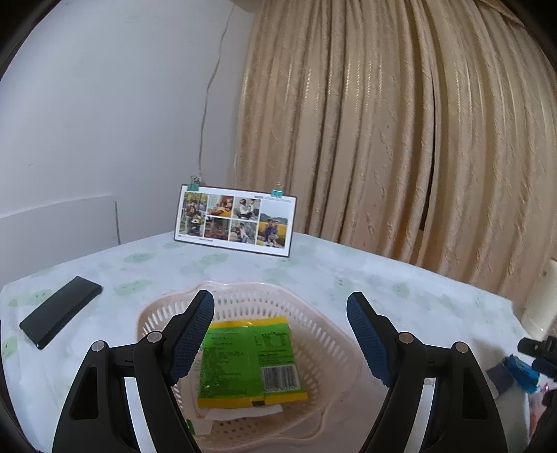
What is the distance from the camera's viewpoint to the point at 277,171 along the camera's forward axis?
41.16 inches

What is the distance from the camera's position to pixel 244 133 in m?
1.14

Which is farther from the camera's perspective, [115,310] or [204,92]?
[204,92]

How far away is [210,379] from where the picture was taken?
0.14 m

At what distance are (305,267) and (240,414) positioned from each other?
35.8cm

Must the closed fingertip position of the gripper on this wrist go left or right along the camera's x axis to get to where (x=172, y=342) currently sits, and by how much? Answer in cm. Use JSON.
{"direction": "left", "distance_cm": 4.0}

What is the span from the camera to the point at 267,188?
3.760 ft

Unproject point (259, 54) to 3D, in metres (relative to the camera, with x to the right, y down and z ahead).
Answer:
(-0.119, -1.127, 0.970)

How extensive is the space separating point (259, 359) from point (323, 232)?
0.88m

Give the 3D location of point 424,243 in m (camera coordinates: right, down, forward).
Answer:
(0.652, 0.032, 0.801)

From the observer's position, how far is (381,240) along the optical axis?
0.89m

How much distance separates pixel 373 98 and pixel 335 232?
2.093ft

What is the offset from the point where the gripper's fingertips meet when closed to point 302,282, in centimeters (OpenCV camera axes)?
(4.5, 5.3, 26.9)

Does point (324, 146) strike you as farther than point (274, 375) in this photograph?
Yes

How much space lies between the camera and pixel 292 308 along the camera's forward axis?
21.8 centimetres

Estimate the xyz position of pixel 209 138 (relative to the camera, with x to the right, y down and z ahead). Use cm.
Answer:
(-38.3, -53.7, 104.7)

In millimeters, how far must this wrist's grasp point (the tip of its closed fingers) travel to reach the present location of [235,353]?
82

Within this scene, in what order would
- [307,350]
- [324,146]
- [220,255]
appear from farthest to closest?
[324,146] > [220,255] > [307,350]

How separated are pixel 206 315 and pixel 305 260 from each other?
0.41 m

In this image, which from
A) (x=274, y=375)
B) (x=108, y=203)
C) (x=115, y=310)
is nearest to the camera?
(x=274, y=375)

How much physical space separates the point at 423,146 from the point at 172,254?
951 mm

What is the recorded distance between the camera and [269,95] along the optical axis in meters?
1.02

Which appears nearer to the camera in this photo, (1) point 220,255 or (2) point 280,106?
(1) point 220,255

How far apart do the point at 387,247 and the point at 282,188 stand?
0.57m

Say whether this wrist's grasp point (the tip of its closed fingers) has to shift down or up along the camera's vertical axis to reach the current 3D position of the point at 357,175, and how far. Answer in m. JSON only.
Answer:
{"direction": "up", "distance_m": 0.292}

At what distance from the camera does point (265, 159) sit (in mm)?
1144

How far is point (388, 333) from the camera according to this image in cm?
7.2
